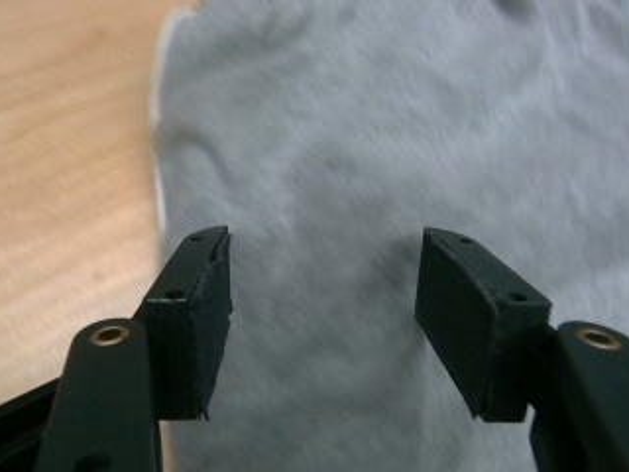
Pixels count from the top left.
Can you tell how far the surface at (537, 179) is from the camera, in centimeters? around 15.5 cm
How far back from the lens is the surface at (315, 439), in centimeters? around 9.4 cm
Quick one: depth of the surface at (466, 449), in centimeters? around 9.7 cm
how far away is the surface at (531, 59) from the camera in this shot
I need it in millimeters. around 185 mm
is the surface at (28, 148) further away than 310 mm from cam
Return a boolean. false
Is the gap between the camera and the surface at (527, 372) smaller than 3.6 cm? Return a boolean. false
